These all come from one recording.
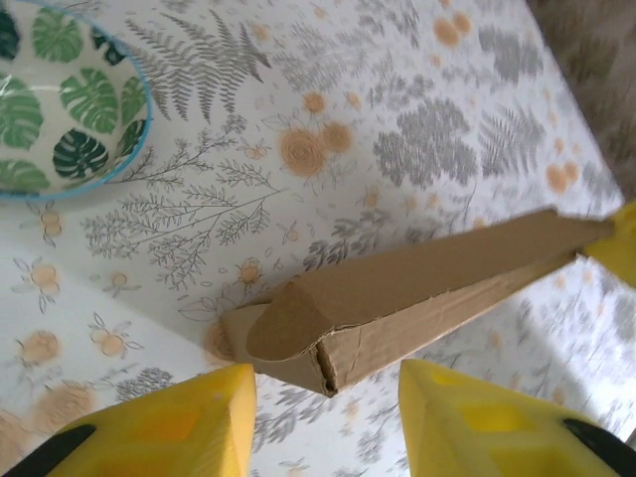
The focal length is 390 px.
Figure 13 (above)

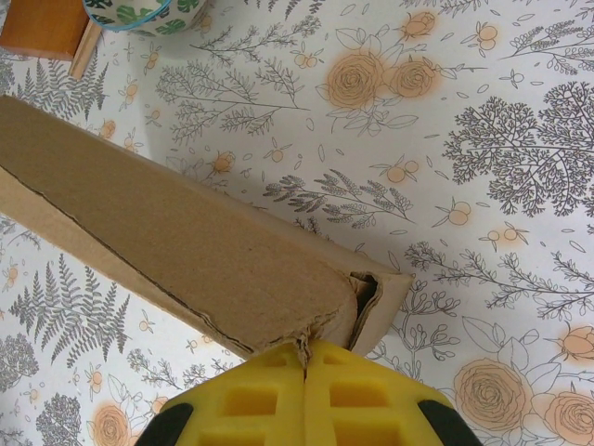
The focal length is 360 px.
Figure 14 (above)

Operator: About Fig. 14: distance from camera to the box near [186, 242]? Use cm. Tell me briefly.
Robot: From where the picture was taken, the box near [186, 242] is about 10.6 cm away.
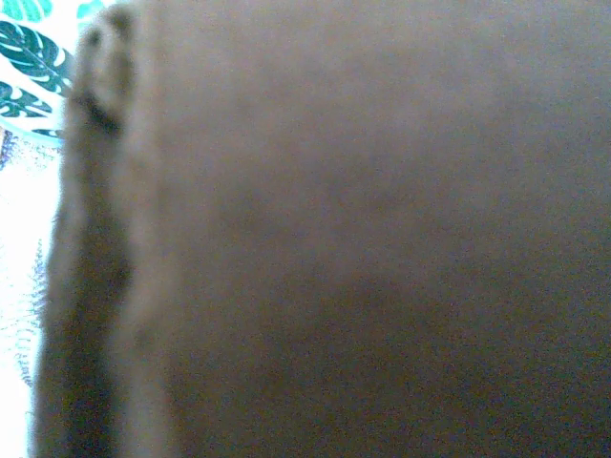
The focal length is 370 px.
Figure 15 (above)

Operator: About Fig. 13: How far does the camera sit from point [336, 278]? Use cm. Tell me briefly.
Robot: Relative to the camera, point [336, 278] sits at a depth of 16.2 cm.
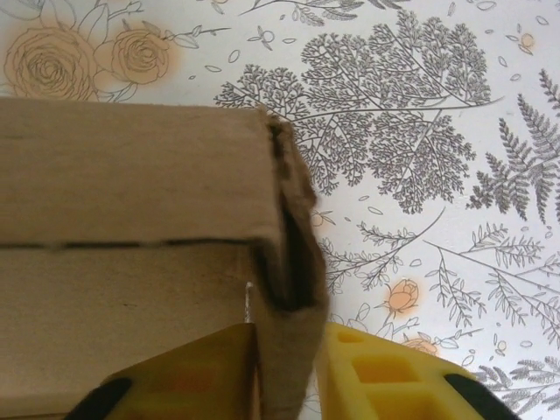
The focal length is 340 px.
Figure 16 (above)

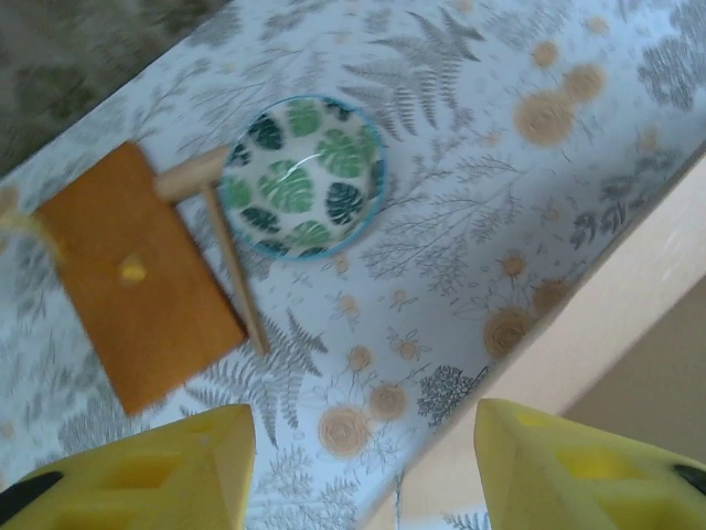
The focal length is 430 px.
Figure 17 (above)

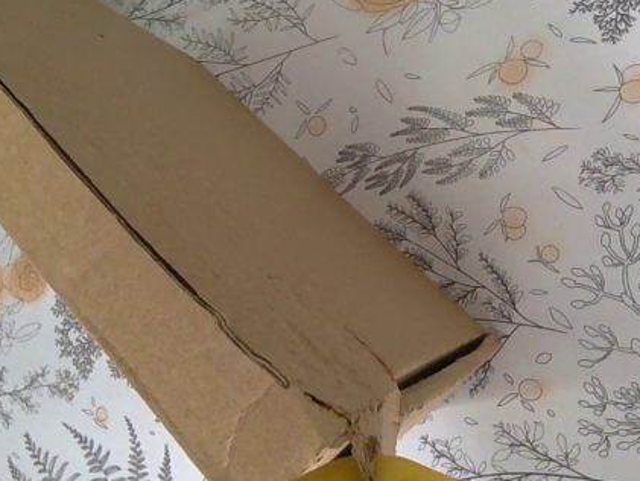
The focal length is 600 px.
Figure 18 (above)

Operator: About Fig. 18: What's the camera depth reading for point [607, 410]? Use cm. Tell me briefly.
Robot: Point [607, 410] sits 21.8 cm from the camera.
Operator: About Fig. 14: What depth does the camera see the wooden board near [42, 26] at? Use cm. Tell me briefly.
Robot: From where the picture was taken, the wooden board near [42, 26] is about 37.6 cm away.
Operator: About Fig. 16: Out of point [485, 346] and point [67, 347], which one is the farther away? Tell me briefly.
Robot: Of point [485, 346] and point [67, 347], the one with the larger depth is point [485, 346].
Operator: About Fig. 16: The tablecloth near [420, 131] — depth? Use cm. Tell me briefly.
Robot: The estimated depth of the tablecloth near [420, 131] from the camera is 18.8 cm.
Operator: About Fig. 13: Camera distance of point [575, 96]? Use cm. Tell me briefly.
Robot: The estimated depth of point [575, 96] from the camera is 62.4 cm.
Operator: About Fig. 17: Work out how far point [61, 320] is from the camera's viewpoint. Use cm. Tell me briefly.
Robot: The distance between the lens and point [61, 320] is 39.1 cm.
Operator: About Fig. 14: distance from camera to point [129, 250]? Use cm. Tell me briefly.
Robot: Seen from the camera, point [129, 250] lies at a depth of 10.3 cm.
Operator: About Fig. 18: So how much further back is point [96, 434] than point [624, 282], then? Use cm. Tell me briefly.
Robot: Taking point [624, 282] as the reference, point [96, 434] is farther away by 10.0 cm.
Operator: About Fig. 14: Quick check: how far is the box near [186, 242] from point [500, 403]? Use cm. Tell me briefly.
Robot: Going straight from the box near [186, 242] to point [500, 403] covers 20.1 cm.
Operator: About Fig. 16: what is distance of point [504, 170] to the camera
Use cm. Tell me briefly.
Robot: In camera coordinates, point [504, 170] has a depth of 19.7 cm.
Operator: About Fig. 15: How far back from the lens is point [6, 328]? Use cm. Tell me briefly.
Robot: The camera sees point [6, 328] at a depth of 15.6 cm.
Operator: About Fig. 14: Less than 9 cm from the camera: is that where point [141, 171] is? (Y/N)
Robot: N
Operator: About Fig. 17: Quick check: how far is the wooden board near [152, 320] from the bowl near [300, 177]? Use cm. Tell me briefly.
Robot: The wooden board near [152, 320] and the bowl near [300, 177] sit about 17.1 cm from each other.
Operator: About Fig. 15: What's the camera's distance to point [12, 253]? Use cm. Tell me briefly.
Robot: The range from the camera to point [12, 253] is 16.5 cm.
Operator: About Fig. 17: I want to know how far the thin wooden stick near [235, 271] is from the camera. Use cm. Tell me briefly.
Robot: The distance between the lens and the thin wooden stick near [235, 271] is 35.4 cm.
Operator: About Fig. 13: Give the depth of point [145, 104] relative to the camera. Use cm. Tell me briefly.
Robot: The z-distance from the camera to point [145, 104] is 23.9 cm.
